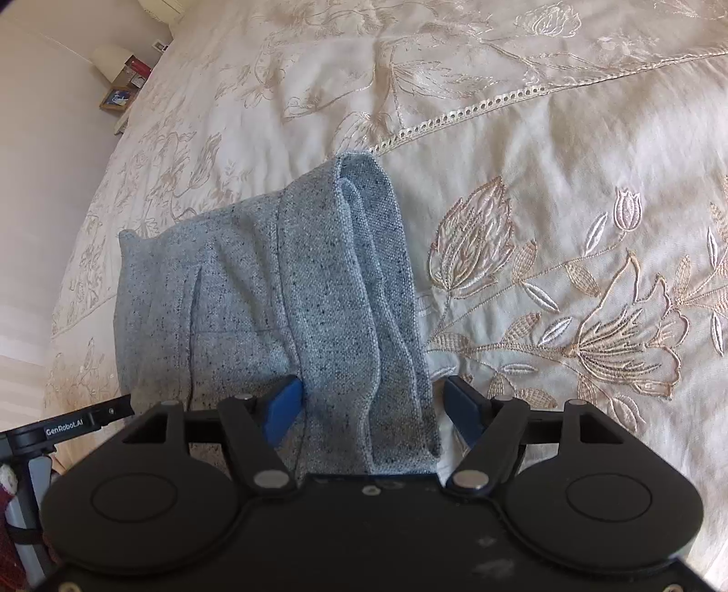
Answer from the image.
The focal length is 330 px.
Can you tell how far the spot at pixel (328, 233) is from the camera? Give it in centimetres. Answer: Roughly 13.8 cm from the viewpoint.
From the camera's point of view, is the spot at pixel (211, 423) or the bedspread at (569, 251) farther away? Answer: The bedspread at (569, 251) is deeper.
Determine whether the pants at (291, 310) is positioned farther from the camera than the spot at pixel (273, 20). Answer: No.
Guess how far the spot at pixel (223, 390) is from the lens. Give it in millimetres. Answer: Looks like 150 mm.
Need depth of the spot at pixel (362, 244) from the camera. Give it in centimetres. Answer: Roughly 14.0 cm.
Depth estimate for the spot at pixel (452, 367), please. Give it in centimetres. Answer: Roughly 13.4 cm from the viewpoint.
